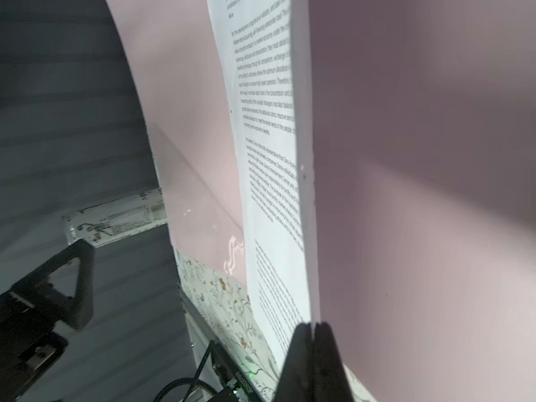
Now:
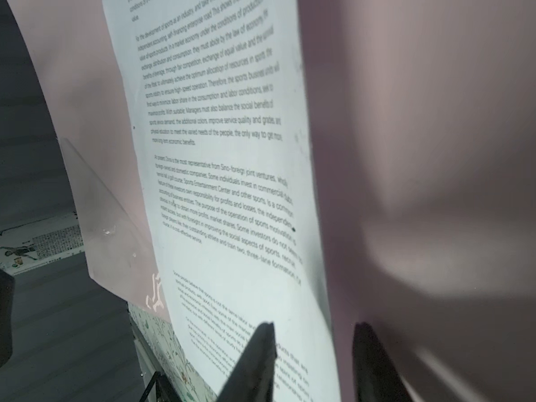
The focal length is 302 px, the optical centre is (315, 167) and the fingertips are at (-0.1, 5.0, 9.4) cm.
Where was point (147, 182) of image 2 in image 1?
[240, 160]
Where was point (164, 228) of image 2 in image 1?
[251, 201]
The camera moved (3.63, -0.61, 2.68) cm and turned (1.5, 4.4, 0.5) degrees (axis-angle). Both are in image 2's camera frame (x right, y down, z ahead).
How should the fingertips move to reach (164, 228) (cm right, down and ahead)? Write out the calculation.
Match in image 1: (251, 201)
Lens distortion: small
With the camera's turn undone = (251, 201) rotated by (-1.5, -4.4, -0.5) degrees = (226, 210)
Shift in x = 226 - 164 = 62 px
Pixels from centre = 226 - 315 = -89 px
Depth = (focal length × move right - pixels from centre × move ahead) / shift = (302 × 3.63 - (-89) × 2.68) / 62 = (1096.26 - (-238.52)) / 62 = 1334.78 / 62 = 21.5 cm
Right of the camera ≈ -10.8 cm
Down from the camera ≈ 4.1 cm
Offset = (right, down, depth) - fingertips = (-10.8, 4.1, 21.5) - (-0.1, 5.0, 9.4) = (-10.7, -0.9, 12.1) cm
Would the fingertips close on that exact spot? no
